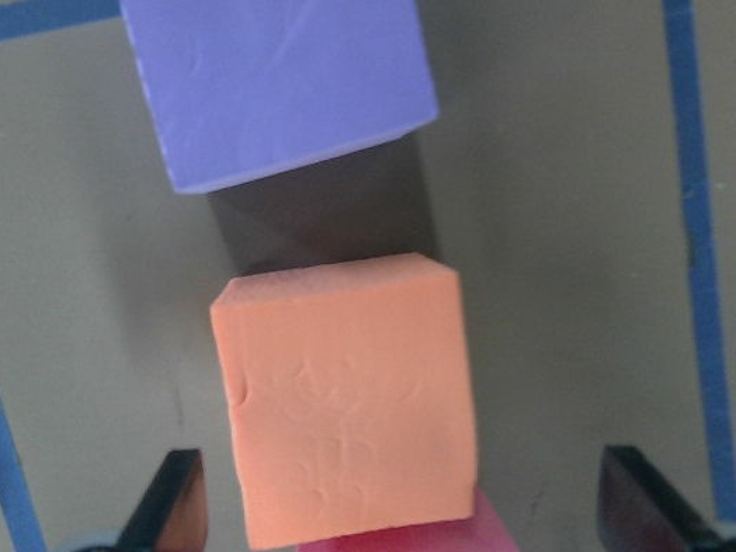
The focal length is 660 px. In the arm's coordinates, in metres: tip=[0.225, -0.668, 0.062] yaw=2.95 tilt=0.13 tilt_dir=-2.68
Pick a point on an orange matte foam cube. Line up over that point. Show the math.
Orange matte foam cube: at (344, 356)
Spot straight below the gripper: (401, 460)
Gap right in the picture ≈ -0.013 m
Gap up in the picture ≈ 0.027 m
Picture right, in the arm's axes = (cos(yaw), sin(yaw)) = (cos(2.95), sin(2.95)) = (-0.982, 0.190)
Picture up, in the arm's axes = (-sin(yaw), cos(yaw)) = (-0.190, -0.982)
Move = gap right × picture right + gap up × picture up = -0.013 × (-0.982, 0.190) + 0.027 × (-0.190, -0.982) = (0.008, -0.029) m
Goal = tip + move = (0.225, -0.668) + (0.008, -0.029) = (0.233, -0.697) m
Length of the move = √(0.008² + (-0.029)²) = 0.030 m
Lined up before moving (within 0.02 m)? 0.030 ≥ 0.02, so no
